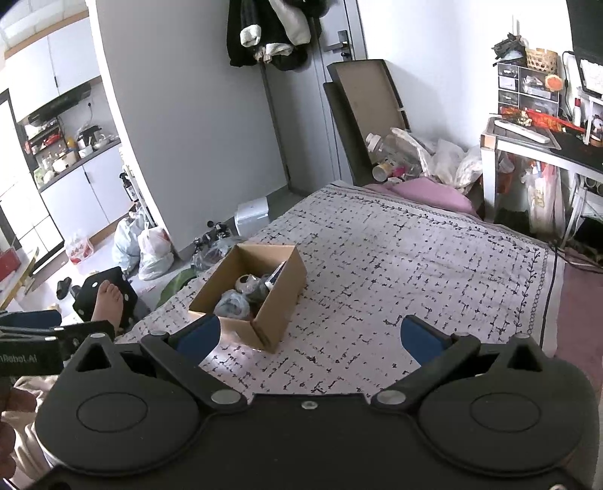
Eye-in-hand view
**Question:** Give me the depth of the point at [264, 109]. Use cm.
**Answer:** Around 160.0 cm.

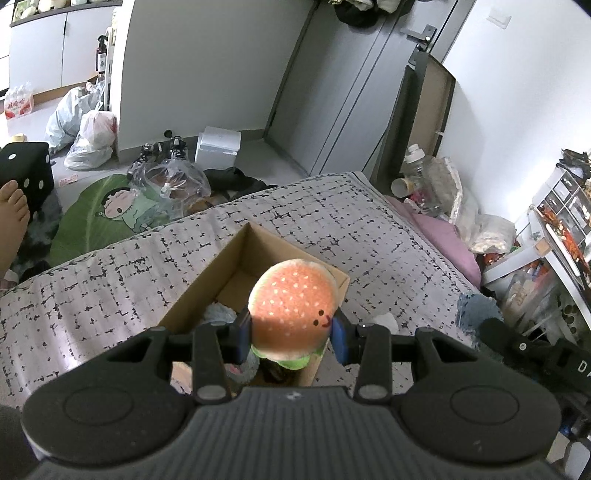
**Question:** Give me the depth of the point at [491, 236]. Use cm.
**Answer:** Around 64.9 cm.

